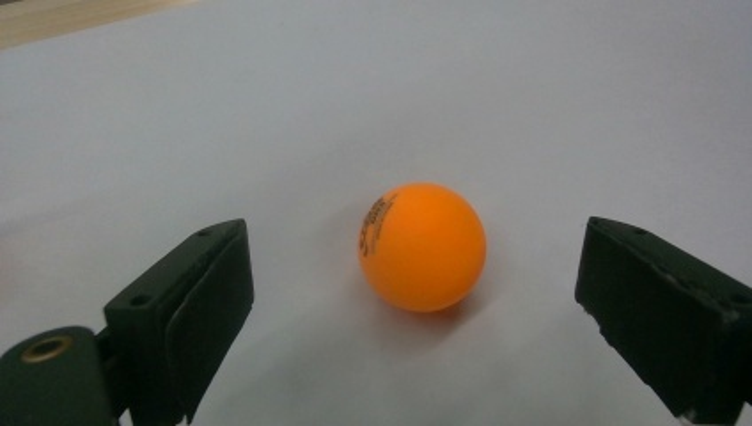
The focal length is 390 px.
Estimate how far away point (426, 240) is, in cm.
10.6
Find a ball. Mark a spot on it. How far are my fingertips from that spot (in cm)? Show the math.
Where the fingertips would meet: at (408, 238), depth ≈ 11.4 cm
Ball: at (423, 245), depth ≈ 10.6 cm
Forward = object depth − fingertip depth = 10.6 − 11.4 = -0.8 cm
Right of the fingertips ≈ 0.3 cm
Down from the fingertips ≈ 0.1 cm
Total distance = √(forward² + right² + down²) = √((-0.8)² + 0.3² + 0.1²) = 0.9 cm
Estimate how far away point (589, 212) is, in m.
0.158
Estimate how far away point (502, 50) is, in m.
0.218
